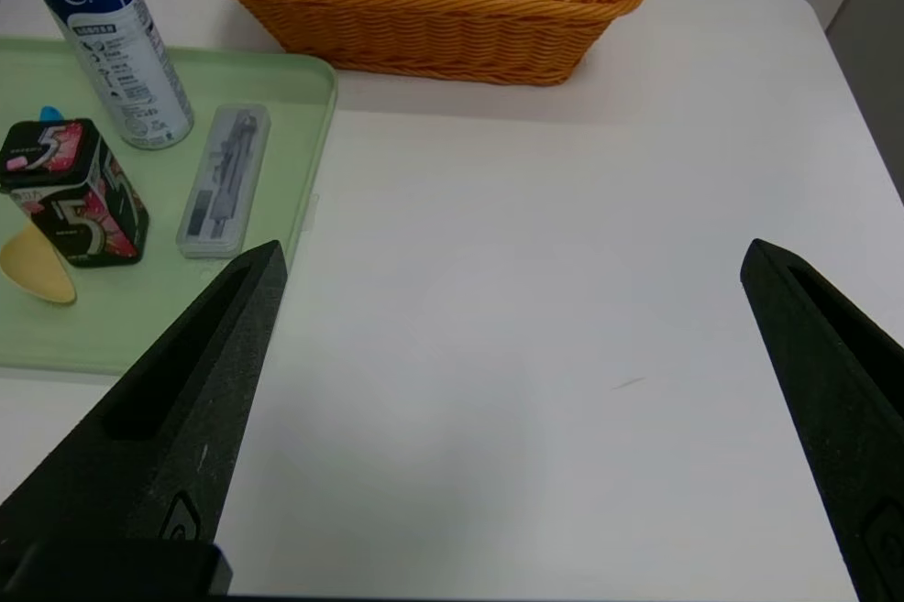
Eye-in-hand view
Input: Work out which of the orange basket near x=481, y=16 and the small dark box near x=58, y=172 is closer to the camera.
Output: In this photo, of the orange basket near x=481, y=16 and the small dark box near x=58, y=172, the one closer to the camera is the small dark box.
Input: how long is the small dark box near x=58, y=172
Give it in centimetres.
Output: Measured along its longest side, the small dark box near x=58, y=172 is about 8.5cm.
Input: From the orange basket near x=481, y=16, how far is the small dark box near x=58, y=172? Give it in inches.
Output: Going straight from the orange basket near x=481, y=16 to the small dark box near x=58, y=172 covers 10.2in.
